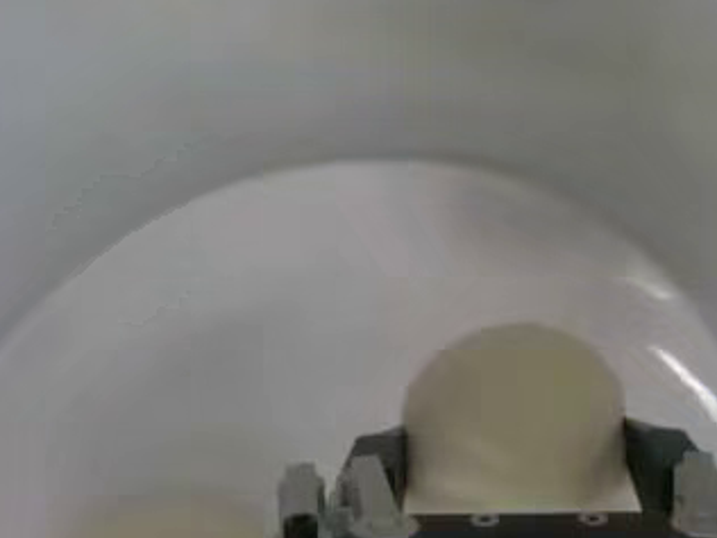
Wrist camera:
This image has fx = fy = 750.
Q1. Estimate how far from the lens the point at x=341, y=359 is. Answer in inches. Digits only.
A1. 10.4

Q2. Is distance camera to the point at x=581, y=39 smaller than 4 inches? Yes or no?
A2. No.

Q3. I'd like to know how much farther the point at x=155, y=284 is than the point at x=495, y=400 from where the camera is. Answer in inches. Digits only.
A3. 1.3

